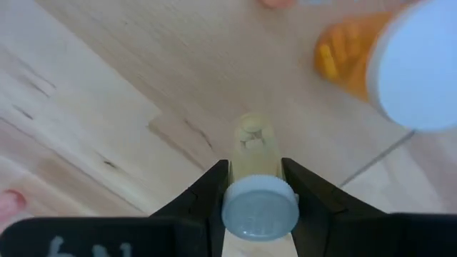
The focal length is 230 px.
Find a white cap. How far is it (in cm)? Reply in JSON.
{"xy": [260, 204], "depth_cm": 7.3}
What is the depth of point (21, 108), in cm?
19.4
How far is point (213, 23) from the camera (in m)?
0.136
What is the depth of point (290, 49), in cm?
14.3
